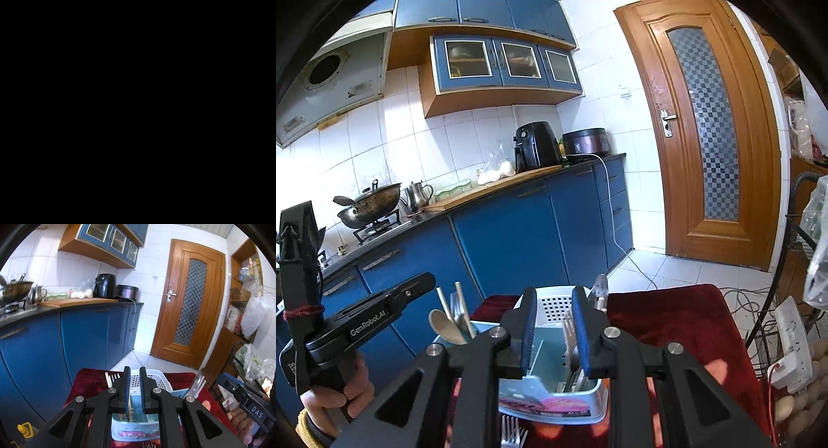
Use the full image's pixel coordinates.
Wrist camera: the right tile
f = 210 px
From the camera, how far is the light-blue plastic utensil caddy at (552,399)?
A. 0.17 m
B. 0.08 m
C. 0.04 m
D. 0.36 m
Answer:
A. 0.17 m
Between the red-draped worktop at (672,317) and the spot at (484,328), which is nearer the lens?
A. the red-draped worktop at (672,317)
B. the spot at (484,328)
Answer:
B. the spot at (484,328)
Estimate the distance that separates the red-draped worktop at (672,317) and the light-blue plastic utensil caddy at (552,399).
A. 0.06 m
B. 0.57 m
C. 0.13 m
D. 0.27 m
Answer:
D. 0.27 m
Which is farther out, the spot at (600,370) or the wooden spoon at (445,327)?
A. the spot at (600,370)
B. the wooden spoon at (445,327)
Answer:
B. the wooden spoon at (445,327)
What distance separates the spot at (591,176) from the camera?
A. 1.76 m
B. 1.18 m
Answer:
B. 1.18 m
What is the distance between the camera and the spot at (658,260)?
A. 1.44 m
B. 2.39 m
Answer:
A. 1.44 m
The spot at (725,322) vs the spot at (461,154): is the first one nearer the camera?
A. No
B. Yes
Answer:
B. Yes
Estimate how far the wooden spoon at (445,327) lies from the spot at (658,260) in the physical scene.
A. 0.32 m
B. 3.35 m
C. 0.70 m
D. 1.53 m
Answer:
D. 1.53 m
